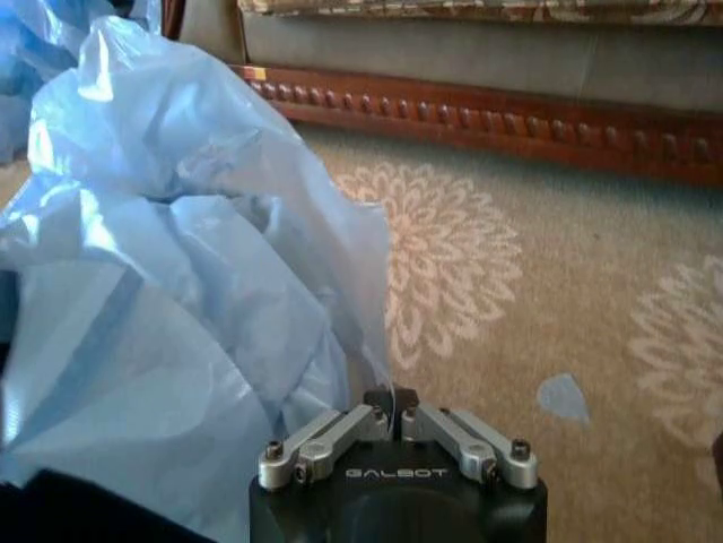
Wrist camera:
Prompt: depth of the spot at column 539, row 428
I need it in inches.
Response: 17.1 inches.

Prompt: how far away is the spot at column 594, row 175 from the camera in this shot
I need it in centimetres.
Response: 75.0 centimetres.

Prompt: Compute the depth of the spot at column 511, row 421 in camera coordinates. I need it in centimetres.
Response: 44.3 centimetres.

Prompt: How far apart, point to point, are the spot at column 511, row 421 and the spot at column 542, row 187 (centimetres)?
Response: 43.9 centimetres.

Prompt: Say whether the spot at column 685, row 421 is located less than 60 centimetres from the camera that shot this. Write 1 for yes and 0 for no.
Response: 1

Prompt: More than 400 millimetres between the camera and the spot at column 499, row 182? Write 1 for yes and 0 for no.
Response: 1

